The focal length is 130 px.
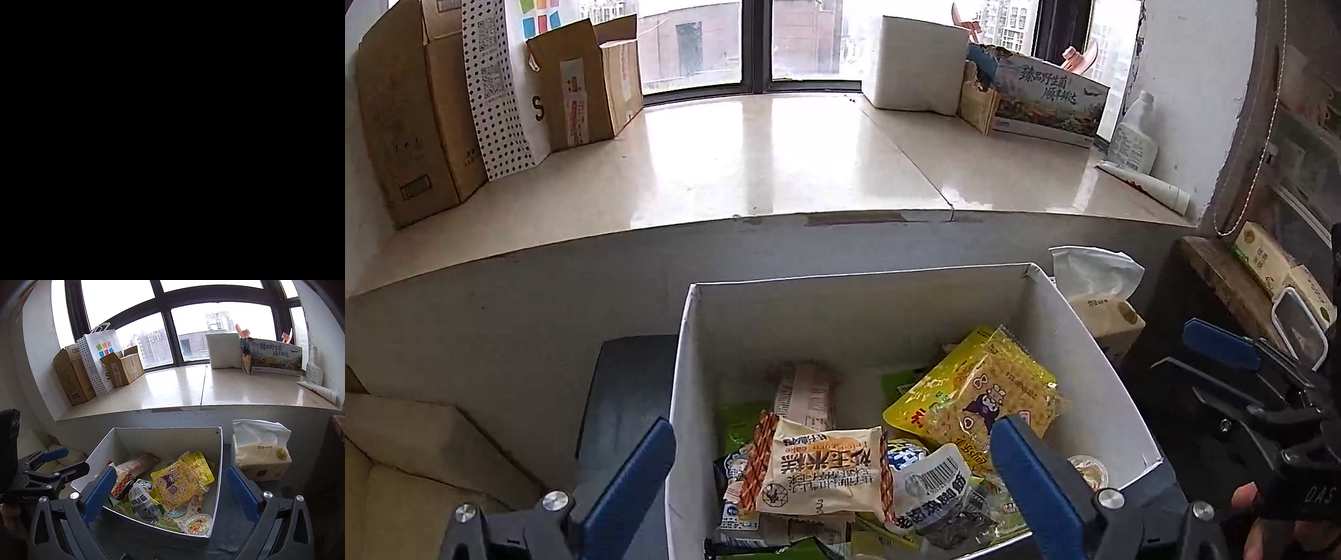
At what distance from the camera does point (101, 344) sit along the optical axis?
2.015ft

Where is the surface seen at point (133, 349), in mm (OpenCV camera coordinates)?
(-251, -547, 767)

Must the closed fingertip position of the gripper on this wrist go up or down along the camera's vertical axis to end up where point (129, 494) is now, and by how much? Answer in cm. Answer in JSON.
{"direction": "down", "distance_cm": 10.0}

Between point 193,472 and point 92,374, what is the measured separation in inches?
30.36

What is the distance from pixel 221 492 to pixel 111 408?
45.8cm

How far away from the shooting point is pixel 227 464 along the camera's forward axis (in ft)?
1.026

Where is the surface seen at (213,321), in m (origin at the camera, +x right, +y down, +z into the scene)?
(0.261, -0.646, 0.568)

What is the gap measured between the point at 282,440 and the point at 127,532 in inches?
15.16

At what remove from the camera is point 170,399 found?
0.399 metres

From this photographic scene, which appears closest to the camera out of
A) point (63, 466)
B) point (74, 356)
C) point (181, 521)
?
point (181, 521)

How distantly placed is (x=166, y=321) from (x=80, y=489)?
0.908 m

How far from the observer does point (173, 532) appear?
123mm

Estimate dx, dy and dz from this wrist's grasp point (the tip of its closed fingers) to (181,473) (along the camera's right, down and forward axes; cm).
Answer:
(2.1, 4.3, 10.2)

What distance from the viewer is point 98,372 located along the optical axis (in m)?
0.632

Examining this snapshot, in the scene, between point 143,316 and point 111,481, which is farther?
point 143,316

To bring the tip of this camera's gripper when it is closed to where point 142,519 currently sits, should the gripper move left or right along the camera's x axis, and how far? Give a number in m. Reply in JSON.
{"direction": "left", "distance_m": 0.056}

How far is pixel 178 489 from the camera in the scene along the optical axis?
21.7cm

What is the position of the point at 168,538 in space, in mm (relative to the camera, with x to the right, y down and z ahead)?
(-3, 221, 200)

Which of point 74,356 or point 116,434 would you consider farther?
point 74,356

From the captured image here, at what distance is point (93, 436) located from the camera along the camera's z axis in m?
0.565

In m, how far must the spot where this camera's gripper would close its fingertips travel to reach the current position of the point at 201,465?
0.132

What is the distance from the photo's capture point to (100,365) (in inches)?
24.89

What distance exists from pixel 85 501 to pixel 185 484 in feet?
0.602

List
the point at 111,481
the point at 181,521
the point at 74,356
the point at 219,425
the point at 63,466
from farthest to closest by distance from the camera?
1. the point at 63,466
2. the point at 74,356
3. the point at 219,425
4. the point at 181,521
5. the point at 111,481

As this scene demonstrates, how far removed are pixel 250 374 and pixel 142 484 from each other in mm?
557

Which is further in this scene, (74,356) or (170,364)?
(170,364)

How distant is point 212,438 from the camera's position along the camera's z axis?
10.72 inches
